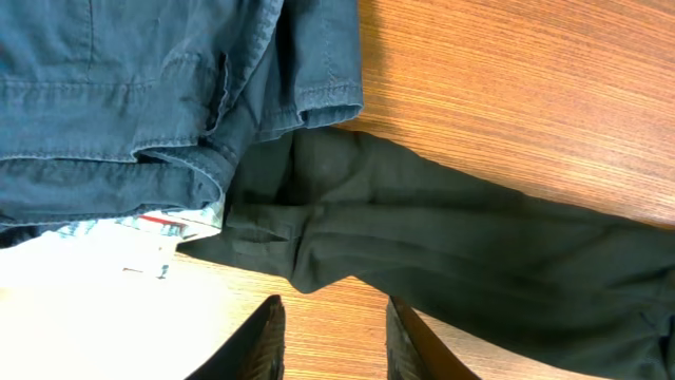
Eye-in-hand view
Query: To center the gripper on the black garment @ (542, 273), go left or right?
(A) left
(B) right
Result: B
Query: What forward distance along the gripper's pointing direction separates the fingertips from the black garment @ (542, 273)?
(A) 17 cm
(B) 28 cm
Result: A
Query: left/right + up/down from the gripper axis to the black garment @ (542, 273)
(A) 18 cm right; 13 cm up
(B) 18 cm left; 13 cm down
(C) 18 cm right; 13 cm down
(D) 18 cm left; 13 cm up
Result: C
